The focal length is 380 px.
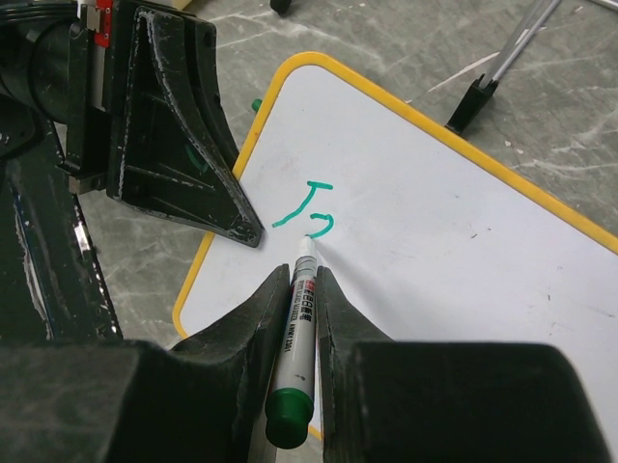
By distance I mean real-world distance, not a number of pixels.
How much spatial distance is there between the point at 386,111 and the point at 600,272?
0.117 meters

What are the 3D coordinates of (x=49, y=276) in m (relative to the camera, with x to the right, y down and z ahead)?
(-0.255, 0.045, 0.359)

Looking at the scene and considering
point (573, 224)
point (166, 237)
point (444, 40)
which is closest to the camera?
point (573, 224)

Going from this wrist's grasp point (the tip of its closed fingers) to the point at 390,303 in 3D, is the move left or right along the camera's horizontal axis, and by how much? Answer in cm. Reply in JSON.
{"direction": "right", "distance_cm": 4.5}

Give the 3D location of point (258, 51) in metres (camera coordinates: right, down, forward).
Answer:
(-0.053, -0.163, 0.346)

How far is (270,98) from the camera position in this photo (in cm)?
19.0

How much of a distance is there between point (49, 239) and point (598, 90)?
489 mm

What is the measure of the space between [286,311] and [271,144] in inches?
3.98

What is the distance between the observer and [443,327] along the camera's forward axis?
7.71 inches

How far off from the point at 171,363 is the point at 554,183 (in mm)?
307

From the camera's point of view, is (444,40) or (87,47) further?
(444,40)

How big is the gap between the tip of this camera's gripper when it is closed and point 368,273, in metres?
0.063

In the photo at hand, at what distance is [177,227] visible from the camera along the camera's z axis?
33.9 centimetres

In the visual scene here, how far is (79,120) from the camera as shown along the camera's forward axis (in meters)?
0.184

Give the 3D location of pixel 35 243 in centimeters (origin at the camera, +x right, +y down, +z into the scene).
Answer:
(-27.5, 1.4, 36.7)

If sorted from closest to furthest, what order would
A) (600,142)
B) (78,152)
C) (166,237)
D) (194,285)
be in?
(78,152) → (194,285) → (600,142) → (166,237)

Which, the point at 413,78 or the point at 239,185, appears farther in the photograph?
the point at 413,78

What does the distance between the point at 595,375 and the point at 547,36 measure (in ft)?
0.827

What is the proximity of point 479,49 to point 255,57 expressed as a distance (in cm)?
19.2

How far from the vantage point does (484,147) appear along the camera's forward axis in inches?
11.48

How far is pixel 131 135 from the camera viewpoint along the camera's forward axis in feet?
0.628

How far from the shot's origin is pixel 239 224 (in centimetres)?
21.0

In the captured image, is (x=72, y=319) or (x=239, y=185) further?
(x=72, y=319)

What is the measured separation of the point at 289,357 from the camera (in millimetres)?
94

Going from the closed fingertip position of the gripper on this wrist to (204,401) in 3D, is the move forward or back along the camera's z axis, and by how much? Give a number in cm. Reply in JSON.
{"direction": "back", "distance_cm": 9.8}

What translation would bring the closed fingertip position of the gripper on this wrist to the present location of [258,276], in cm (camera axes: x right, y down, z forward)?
(-2.9, 0.9, 7.7)

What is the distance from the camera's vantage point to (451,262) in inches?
7.28
